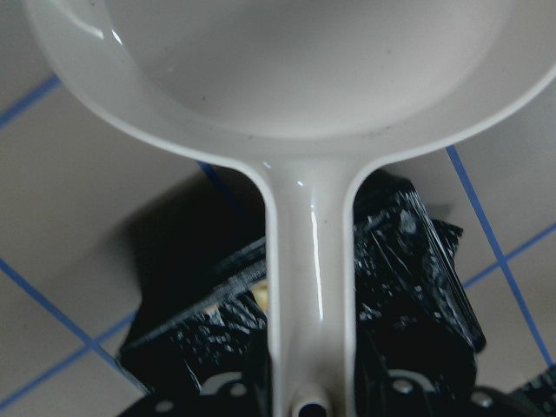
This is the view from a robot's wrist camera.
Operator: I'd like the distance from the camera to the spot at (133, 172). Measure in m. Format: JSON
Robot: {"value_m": 0.399}
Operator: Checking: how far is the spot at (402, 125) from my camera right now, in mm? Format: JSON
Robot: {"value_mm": 174}
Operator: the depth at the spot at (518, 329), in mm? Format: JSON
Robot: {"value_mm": 530}
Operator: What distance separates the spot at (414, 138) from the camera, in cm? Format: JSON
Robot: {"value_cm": 15.4}
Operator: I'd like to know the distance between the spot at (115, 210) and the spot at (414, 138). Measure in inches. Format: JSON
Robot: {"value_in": 13.2}
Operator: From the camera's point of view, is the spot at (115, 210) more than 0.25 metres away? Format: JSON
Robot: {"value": true}
